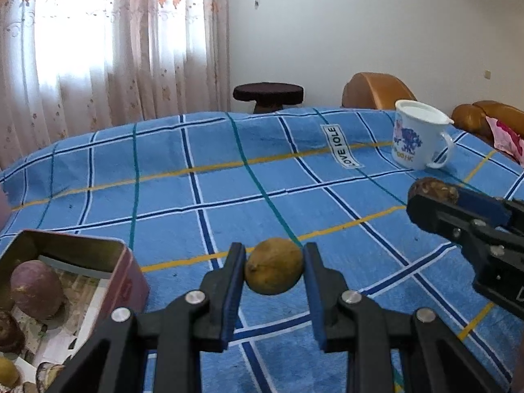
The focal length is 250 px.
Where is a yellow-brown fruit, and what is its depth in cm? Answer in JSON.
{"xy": [274, 266], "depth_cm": 10.4}
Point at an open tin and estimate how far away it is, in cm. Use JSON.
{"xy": [126, 267], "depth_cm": 14.7}
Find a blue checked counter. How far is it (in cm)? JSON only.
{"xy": [240, 170], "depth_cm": 34.0}
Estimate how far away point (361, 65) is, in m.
2.145
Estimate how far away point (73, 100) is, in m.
0.829
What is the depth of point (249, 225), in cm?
24.7
